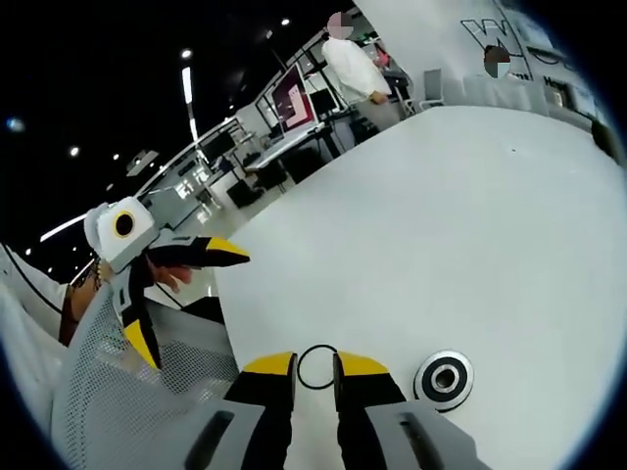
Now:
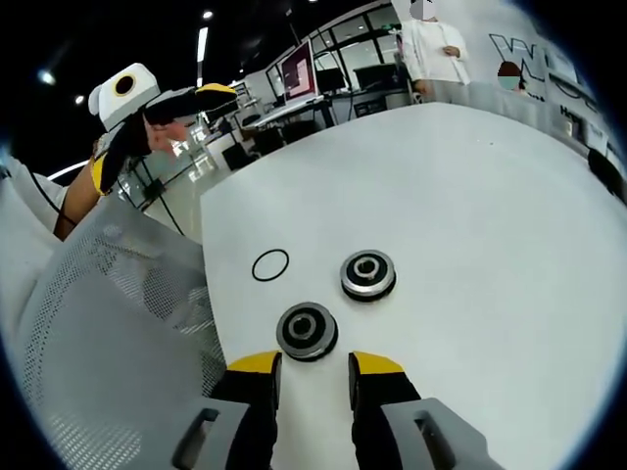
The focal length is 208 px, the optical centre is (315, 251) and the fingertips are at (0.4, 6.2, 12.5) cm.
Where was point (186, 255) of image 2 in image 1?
[203, 335]
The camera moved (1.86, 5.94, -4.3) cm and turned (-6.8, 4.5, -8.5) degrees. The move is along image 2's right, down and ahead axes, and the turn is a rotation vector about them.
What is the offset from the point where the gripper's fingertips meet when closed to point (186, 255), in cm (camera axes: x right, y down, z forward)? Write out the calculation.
Same point in image 1: (203, 335)
Lens distortion: too large to triangulate
Depth by eye ≈ 27.6 cm
Right of the camera ≈ -19.8 cm
Down from the camera ≈ 0.5 cm
Offset = (right, down, depth) - fingertips = (-19.8, 0.5, 27.6) - (0.4, 6.2, 12.5) = (-20.2, -5.7, 15.1) cm
Would closing now pinch that exact spot? no
